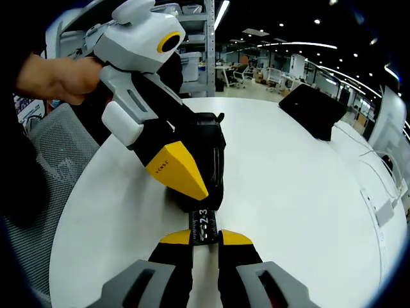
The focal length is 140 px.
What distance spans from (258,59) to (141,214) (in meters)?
6.13

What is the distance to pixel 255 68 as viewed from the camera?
3.93 m

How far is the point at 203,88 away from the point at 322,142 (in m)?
0.82

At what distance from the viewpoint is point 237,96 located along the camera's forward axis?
286.7 centimetres

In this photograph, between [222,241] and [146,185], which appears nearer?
[222,241]

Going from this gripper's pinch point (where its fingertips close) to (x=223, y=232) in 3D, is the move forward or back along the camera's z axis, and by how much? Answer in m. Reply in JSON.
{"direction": "back", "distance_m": 0.026}

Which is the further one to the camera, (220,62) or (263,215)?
(220,62)

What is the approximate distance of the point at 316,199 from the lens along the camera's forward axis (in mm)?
148

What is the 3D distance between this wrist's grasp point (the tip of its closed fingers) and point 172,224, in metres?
0.04

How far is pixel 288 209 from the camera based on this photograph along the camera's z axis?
0.463 feet

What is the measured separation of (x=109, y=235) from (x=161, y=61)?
8.07 inches

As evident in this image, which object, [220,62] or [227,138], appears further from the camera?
[220,62]

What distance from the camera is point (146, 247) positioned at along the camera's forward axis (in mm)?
112

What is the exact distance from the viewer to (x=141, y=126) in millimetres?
79

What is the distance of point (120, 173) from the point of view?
7.49 inches

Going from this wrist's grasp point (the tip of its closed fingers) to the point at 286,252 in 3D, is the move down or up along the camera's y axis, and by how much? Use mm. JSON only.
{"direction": "down", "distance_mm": 34}

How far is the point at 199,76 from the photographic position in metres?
1.10

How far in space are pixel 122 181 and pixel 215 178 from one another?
150mm

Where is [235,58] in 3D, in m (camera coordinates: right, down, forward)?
(1.143, -4.252, 4.197)

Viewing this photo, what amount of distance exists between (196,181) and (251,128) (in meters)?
0.24

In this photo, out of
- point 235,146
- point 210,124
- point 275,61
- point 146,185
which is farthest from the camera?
point 275,61

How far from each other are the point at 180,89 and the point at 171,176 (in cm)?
95.1

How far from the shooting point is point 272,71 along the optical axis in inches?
133.60

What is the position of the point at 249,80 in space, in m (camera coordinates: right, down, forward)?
(1.595, -3.041, 4.194)

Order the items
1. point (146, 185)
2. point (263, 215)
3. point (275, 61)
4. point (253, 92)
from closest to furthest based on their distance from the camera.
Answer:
point (263, 215) < point (146, 185) < point (253, 92) < point (275, 61)

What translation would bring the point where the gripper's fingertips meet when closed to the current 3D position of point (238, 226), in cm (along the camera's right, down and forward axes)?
(3.0, 0.6, 0.7)

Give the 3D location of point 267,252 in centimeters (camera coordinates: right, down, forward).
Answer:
(6.3, 9.2, 10.7)
